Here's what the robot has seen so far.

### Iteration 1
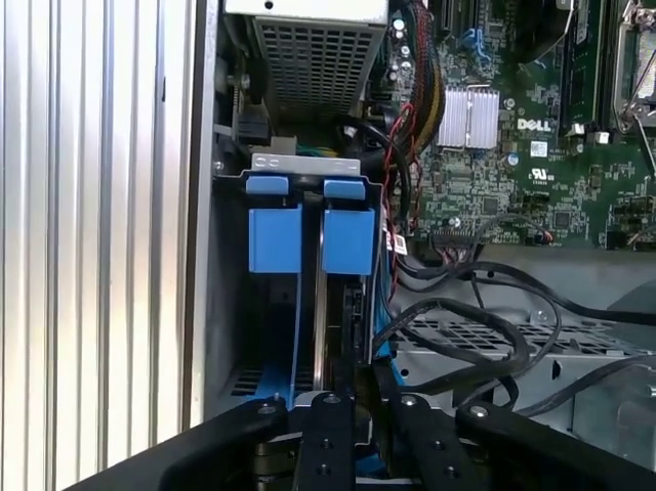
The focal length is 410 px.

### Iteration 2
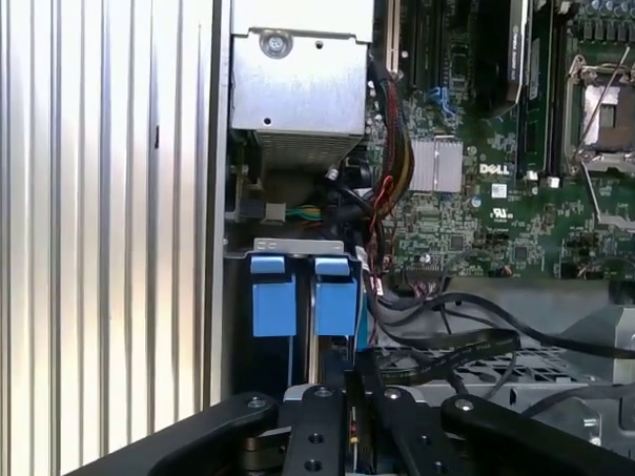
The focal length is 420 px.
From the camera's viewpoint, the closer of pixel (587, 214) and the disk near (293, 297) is the disk near (293, 297).
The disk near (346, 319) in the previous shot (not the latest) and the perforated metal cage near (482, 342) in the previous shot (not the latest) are 129 mm apart.
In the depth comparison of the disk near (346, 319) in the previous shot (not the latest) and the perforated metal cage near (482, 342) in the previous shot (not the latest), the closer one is the disk.
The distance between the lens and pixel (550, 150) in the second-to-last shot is 308 mm.
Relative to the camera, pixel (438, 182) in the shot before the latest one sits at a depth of 302 mm.
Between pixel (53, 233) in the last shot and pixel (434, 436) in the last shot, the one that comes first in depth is pixel (434, 436) in the last shot.
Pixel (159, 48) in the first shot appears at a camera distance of 308 mm.
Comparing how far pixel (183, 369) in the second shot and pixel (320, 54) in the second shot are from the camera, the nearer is pixel (320, 54) in the second shot.
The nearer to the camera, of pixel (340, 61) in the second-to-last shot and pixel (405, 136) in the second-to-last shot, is pixel (340, 61) in the second-to-last shot.
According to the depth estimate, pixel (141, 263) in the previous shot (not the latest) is 310 mm from the camera.
